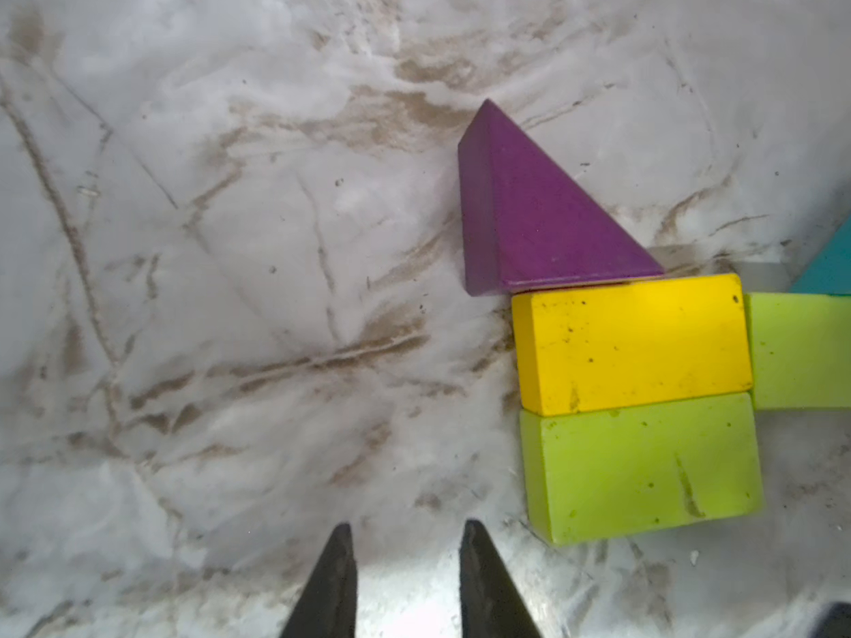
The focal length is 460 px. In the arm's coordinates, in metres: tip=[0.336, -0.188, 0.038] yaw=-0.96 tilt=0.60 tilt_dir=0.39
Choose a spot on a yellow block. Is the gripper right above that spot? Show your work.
Yellow block: at (648, 342)
Going straight down, the gripper lands at: (392, 499)
Error right in the image ≈ 0.066 m
Error up in the image ≈ 0.038 m
Image right, in the arm's axes = (cos(yaw), sin(yaw)) = (cos(-0.96), sin(-0.96)) = (0.574, -0.819)
Image up, in the arm's axes = (-sin(yaw), cos(yaw)) = (0.819, 0.574)
Move = error right × image right + error up × image up = 0.066 × (0.574, -0.819) + 0.038 × (0.819, 0.574) = (0.069, -0.032) m
New position = tip + move = (0.336, -0.188) + (0.069, -0.032) = (0.405, -0.220) m
Length of the move = √(0.069² + (-0.032)²) = 0.076 m
Lined up (within 0.02 m)? 0.076 ≥ 0.02, so no
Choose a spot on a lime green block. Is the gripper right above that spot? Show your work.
Lime green block: at (630, 469)
Going straight down, the gripper lands at: (392, 499)
Error right in the image ≈ 0.060 m
Error up in the image ≈ 0.008 m
Image right, in the arm's axes = (cos(yaw), sin(yaw)) = (cos(-0.96), sin(-0.96)) = (0.574, -0.819)
Image up, in the arm's axes = (-sin(yaw), cos(yaw)) = (0.819, 0.574)
Move = error right × image right + error up × image up = 0.060 × (0.574, -0.819) + 0.008 × (0.819, 0.574) = (0.041, -0.045) m
New position = tip + move = (0.336, -0.188) + (0.041, -0.045) = (0.377, -0.233) m
Length of the move = √(0.041² + (-0.045)²) = 0.061 m
Lined up (within 0.02 m)? 0.061 ≥ 0.02, so no
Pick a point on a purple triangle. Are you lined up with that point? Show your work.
Purple triangle: at (544, 240)
Going straight down, the gripper lands at: (392, 499)
Error right in the image ≈ 0.031 m
Error up in the image ≈ 0.060 m
Image right, in the arm's axes = (cos(yaw), sin(yaw)) = (cos(-0.96), sin(-0.96)) = (0.574, -0.819)
Image up, in the arm's axes = (-sin(yaw), cos(yaw)) = (0.819, 0.574)
Move = error right × image right + error up × image up = 0.031 × (0.574, -0.819) + 0.060 × (0.819, 0.574) = (0.067, 0.009) m
New position = tip + move = (0.336, -0.188) + (0.067, 0.009) = (0.403, -0.179) m
Length of the move = √(0.067² + 0.009²) = 0.068 m
Lined up (within 0.02 m)? 0.068 ≥ 0.02, so no
